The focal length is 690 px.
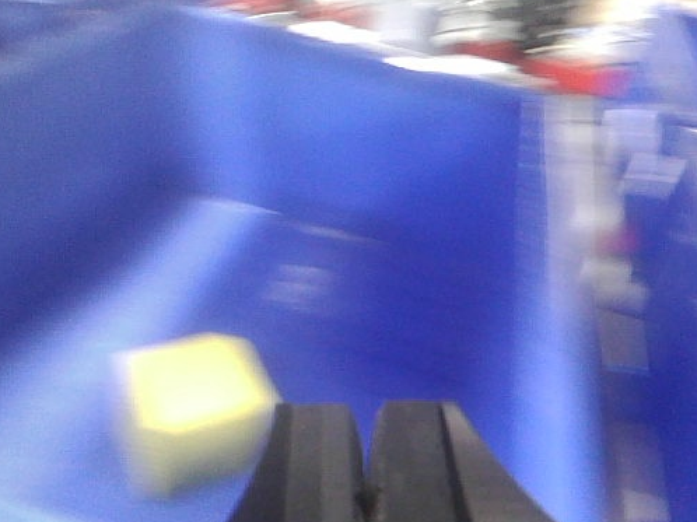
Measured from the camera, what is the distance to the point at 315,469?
96 mm

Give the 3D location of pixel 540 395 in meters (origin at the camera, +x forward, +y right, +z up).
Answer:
(0.275, 0.077, -0.054)

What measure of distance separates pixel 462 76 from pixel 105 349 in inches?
13.02

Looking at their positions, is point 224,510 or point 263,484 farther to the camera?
point 224,510

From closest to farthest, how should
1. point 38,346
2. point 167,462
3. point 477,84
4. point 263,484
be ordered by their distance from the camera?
point 263,484
point 167,462
point 38,346
point 477,84

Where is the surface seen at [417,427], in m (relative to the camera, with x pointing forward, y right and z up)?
(0.108, 0.011, -0.026)

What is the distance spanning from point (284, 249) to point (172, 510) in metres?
0.26

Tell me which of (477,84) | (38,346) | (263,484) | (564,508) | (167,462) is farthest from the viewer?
(477,84)

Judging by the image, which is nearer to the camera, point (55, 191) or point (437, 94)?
point (55, 191)

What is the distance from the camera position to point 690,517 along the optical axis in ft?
1.19

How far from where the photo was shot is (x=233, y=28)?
550 mm

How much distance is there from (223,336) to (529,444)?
0.895ft

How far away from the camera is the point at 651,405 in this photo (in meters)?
0.46

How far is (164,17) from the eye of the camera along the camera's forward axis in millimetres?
567

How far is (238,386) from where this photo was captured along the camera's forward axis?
38.3 cm

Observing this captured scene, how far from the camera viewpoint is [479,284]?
22.78 inches

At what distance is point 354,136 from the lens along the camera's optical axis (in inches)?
22.81

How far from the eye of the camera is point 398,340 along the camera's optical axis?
507 mm

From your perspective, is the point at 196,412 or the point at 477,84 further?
the point at 477,84

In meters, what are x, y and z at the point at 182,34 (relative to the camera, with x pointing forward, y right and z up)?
(0.565, -0.133, 0.183)

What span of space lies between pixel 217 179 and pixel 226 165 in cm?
1.7

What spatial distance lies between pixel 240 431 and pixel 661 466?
25.2 cm

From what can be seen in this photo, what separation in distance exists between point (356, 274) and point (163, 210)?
0.18m
